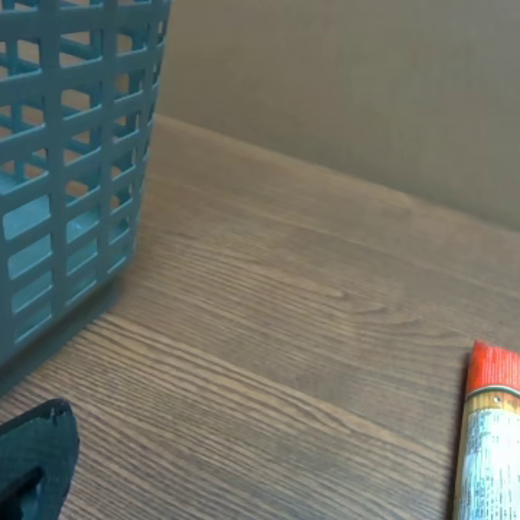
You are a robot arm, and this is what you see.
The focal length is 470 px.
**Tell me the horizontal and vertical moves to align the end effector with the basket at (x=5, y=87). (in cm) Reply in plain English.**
Roughly 11.5 cm to the left and 5.4 cm up.

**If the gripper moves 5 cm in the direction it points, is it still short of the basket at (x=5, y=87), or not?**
yes

